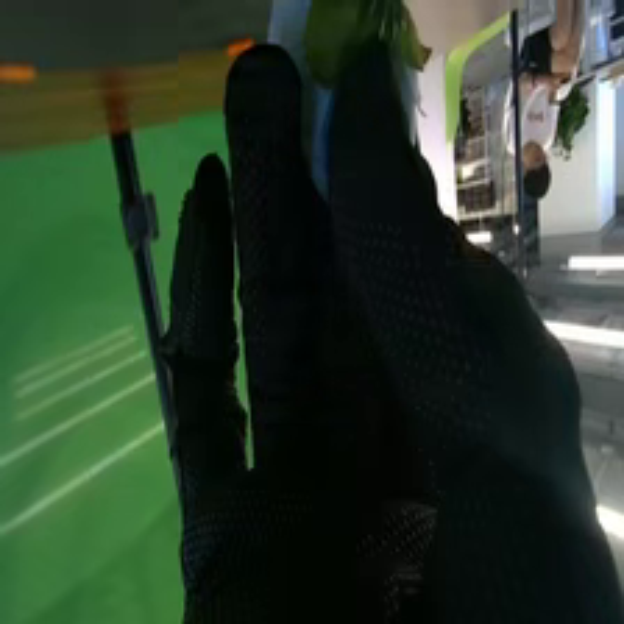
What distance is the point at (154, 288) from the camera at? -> about 37.1 centimetres
